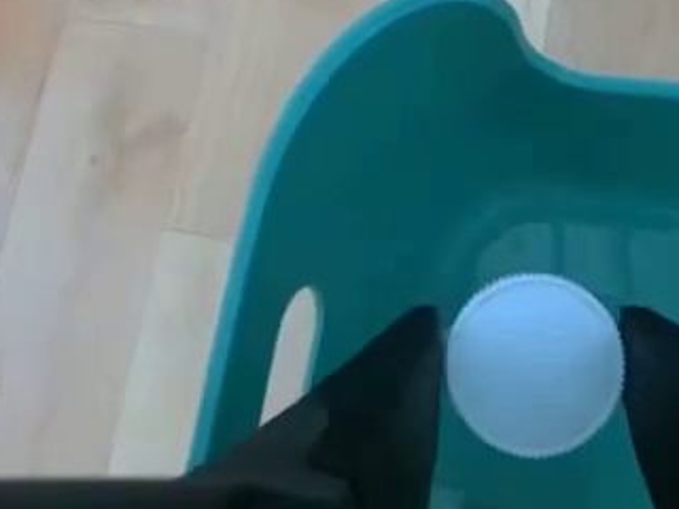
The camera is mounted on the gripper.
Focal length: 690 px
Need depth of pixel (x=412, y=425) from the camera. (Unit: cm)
about 8.1 cm

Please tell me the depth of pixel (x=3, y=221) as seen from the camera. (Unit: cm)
about 21.1 cm

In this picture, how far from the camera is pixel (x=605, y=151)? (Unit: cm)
about 13.4 cm

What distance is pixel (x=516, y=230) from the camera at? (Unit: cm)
about 16.3 cm

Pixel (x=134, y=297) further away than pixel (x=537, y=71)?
yep

